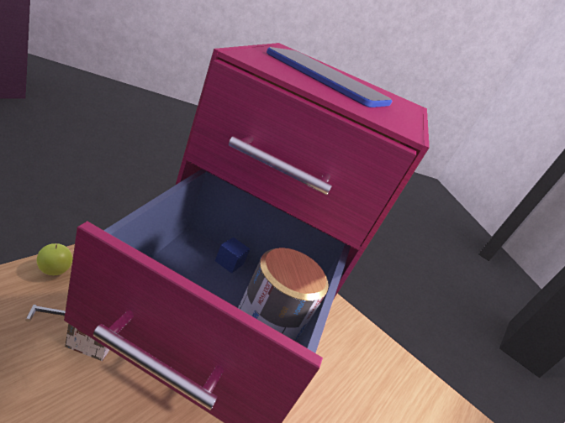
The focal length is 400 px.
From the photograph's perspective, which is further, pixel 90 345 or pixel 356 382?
pixel 356 382

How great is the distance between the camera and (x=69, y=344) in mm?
629

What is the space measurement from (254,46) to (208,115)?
140 mm

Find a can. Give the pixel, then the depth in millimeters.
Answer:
(285, 291), 377 millimeters

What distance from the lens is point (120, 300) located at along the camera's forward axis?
34.1 cm

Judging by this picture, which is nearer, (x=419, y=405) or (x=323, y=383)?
(x=323, y=383)

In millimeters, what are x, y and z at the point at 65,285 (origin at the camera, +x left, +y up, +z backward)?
(414, -142, -731)

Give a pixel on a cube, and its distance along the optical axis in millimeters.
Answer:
(232, 254), 522 millimeters

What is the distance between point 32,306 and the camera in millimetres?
660

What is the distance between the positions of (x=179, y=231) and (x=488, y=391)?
2.164 meters

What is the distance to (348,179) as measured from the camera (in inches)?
16.61

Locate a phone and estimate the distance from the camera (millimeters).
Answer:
[330, 77], 481 millimeters

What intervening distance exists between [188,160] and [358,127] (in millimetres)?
200

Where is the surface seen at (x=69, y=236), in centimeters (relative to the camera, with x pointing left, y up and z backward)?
(103.3, -11.9, -185.9)

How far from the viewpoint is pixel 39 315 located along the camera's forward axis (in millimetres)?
662

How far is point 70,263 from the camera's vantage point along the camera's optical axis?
737mm

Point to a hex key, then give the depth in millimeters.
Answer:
(43, 310), 664 millimeters

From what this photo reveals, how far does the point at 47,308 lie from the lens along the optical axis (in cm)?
66.9

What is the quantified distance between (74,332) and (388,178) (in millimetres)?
534

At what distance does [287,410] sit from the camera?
330mm

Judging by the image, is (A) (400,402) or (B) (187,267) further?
(A) (400,402)
